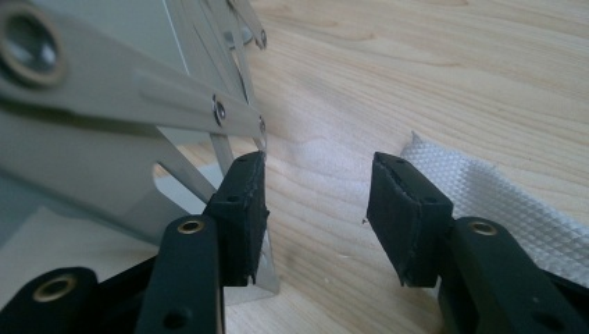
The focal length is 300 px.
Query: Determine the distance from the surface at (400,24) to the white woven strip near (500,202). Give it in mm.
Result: 152 mm
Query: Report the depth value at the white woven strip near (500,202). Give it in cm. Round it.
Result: 15 cm
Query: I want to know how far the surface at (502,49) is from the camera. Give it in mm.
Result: 205 mm
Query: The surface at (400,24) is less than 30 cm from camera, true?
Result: Yes
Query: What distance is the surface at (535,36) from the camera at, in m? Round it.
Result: 0.21 m
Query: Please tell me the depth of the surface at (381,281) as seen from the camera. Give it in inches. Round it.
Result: 6 in
